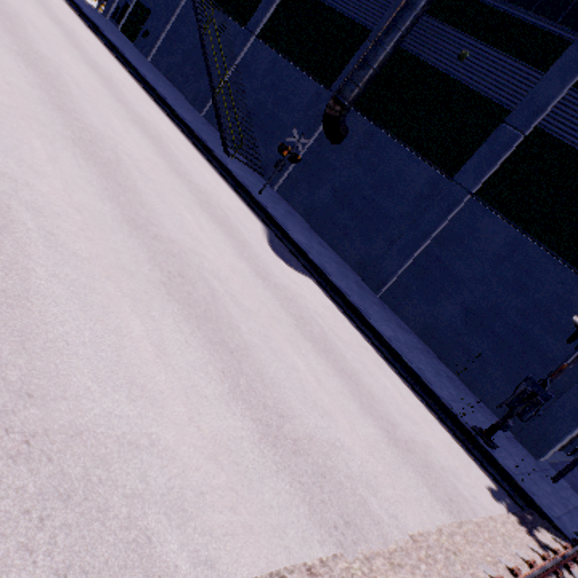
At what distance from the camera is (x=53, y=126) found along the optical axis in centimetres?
1106

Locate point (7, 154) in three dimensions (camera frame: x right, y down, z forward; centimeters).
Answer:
(-449, -209, 824)

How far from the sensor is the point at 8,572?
304 cm

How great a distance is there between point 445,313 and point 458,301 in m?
0.63

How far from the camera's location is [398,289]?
19.9 metres

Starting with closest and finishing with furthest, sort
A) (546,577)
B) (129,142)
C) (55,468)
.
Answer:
(55,468) → (546,577) → (129,142)

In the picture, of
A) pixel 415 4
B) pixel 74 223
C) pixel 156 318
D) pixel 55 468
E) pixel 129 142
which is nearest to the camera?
pixel 55 468

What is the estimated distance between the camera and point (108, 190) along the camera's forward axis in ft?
33.1

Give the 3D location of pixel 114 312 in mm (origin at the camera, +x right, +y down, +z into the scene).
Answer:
(-2246, 325, 6520)

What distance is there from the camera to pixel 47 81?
1376 cm

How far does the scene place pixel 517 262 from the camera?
1766 centimetres

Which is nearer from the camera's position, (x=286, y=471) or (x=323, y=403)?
(x=286, y=471)

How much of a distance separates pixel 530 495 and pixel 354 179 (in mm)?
14565

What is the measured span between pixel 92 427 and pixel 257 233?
39.1 feet

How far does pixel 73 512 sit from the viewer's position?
3700mm

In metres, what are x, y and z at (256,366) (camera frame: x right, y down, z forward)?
(-0.53, 1.27, 8.06)

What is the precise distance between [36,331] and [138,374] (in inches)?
46.8

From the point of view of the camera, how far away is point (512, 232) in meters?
18.0

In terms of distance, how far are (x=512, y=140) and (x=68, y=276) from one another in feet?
55.2

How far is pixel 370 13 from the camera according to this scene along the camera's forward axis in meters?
24.2

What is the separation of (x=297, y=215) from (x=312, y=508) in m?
18.4

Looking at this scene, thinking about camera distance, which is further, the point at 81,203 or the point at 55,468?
the point at 81,203

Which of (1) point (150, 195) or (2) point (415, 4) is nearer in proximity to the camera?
(1) point (150, 195)
